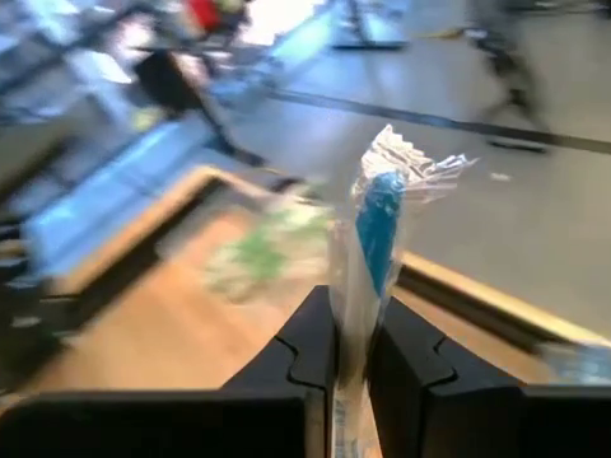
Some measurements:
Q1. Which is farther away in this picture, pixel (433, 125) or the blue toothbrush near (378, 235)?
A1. Pixel (433, 125).

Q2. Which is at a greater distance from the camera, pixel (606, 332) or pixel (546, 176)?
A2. The farther one is pixel (546, 176).

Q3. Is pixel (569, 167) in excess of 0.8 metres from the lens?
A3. Yes.

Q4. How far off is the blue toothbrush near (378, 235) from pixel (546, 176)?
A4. Estimated: 1.79 metres.

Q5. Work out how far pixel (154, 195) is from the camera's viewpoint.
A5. The camera is 2.90 metres from pixel (154, 195).

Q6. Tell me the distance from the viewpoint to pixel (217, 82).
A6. 3.63 metres from the camera.

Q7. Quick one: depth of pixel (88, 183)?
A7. Roughly 3.40 metres from the viewpoint.

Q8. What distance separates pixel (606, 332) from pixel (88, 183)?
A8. Looks like 3.54 metres.

